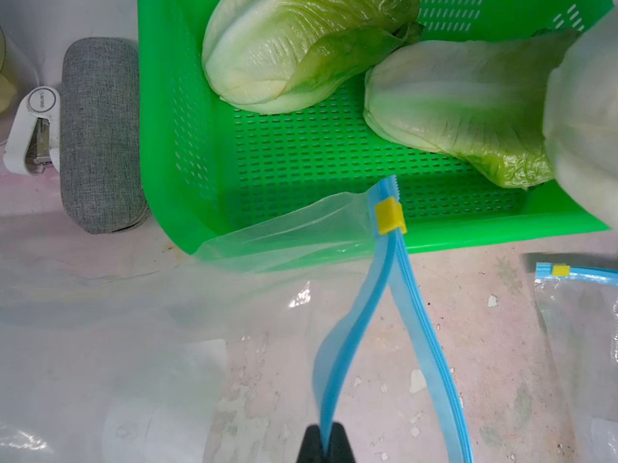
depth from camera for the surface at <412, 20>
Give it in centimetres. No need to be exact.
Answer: 24
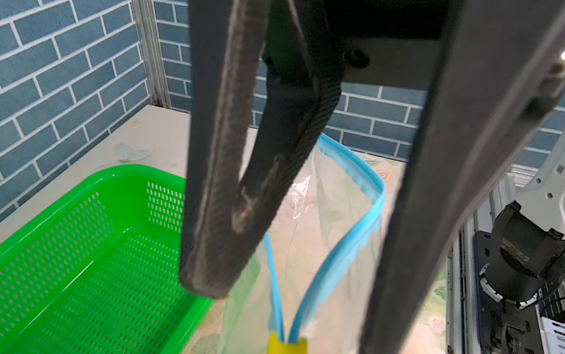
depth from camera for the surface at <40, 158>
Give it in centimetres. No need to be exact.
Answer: 62
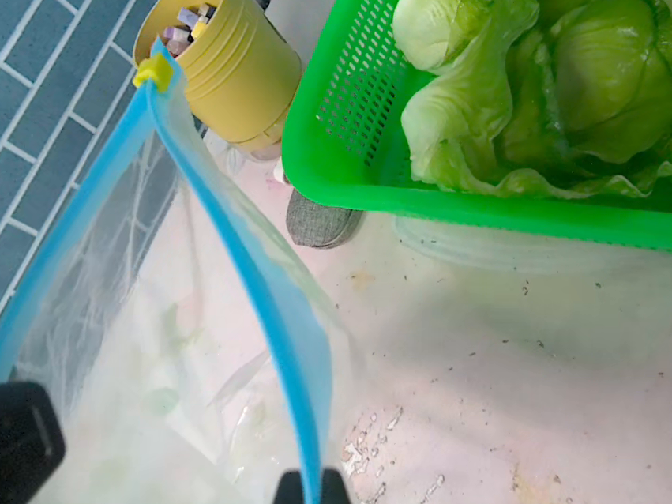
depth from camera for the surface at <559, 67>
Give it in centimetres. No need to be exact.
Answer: 26
